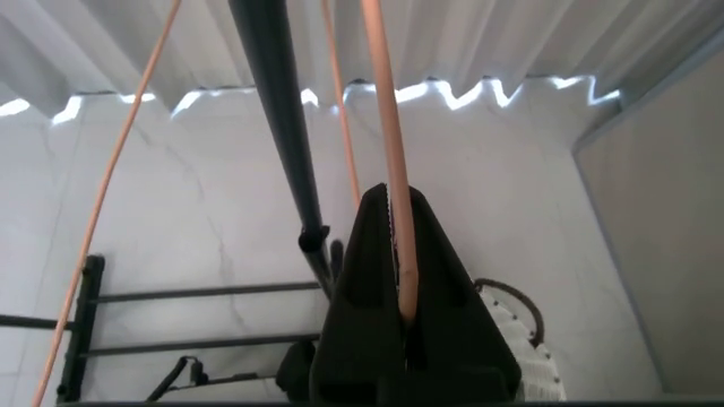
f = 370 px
[request] From the camera's viewpoint, is the spot at (655, 161) closer in than the spot at (35, 94)?
A: No
B: Yes
[reply] B
[request] Estimate how far the spot at (577, 154) lies from the spot at (380, 173) in the physical scene.
A: 17.1 inches
B: 27.4 inches
C: 43.7 inches
D: 69.8 inches
[reply] B
[request] Which is nearest the camera out of the spot at (577, 154) and the spot at (134, 282)?
A: the spot at (577, 154)
B: the spot at (134, 282)
[reply] B
[request] Estimate how far from the lens the spot at (380, 173) is.
A: 48.1 inches
B: 79.2 inches
[reply] A
[request] How much distance separates the camera from the spot at (136, 72)?
A: 9.5 inches
B: 20.8 inches
C: 45.7 inches
[reply] C
[request] I'd like to know the distance between the spot at (655, 161) and the spot at (134, 282).
A: 124.1 inches
B: 60.3 inches
[reply] B
[request] What's the z-distance of the spot at (57, 253) from the camera?
A: 68.8 inches
B: 109.5 inches
C: 43.3 inches
[reply] C
